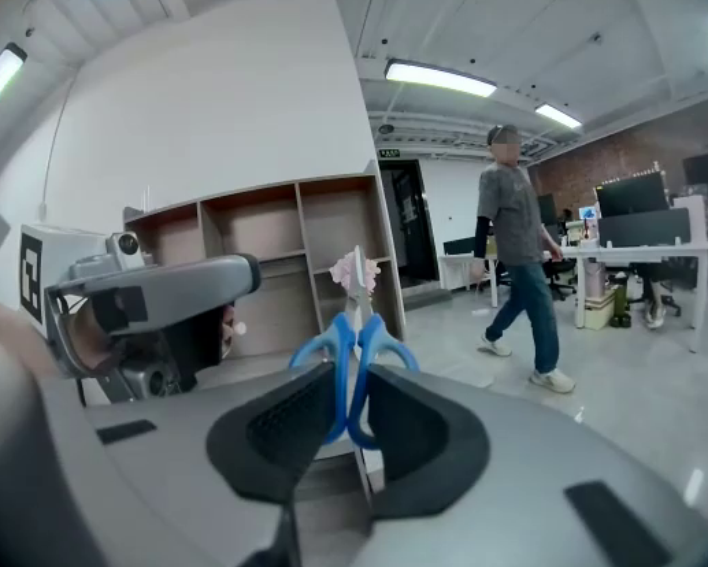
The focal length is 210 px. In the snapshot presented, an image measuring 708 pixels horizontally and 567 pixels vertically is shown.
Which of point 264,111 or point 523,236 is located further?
point 523,236

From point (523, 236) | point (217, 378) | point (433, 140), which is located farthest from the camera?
point (433, 140)

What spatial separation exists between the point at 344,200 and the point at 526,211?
1.043m

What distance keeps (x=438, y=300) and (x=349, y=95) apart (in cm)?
320.7

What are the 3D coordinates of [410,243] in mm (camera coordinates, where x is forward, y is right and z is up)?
(3888, 1093, 781)

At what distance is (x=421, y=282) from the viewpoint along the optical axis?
12.283ft

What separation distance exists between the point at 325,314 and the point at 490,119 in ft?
12.994

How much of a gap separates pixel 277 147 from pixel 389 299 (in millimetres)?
719

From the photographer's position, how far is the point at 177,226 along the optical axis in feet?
2.002

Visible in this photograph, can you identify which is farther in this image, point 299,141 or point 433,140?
point 433,140

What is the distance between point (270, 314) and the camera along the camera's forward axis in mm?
712

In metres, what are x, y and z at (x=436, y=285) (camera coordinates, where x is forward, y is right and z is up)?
(3.658, 1.511, -0.051)

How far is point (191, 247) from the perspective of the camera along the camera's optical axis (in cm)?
63.0

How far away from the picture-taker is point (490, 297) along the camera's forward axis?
112.72 inches

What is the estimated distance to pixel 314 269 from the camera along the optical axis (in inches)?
28.41

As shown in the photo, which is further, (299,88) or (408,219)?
(408,219)

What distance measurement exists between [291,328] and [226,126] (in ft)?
2.757

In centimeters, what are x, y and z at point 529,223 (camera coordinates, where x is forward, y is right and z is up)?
(94.0, 100.7, 32.6)

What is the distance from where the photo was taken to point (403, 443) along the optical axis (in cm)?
7.7

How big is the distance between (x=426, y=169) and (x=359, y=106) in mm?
3371

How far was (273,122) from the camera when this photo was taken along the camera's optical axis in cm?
66.0

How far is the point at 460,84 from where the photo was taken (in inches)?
51.08

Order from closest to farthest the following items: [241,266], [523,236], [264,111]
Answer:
[241,266]
[264,111]
[523,236]
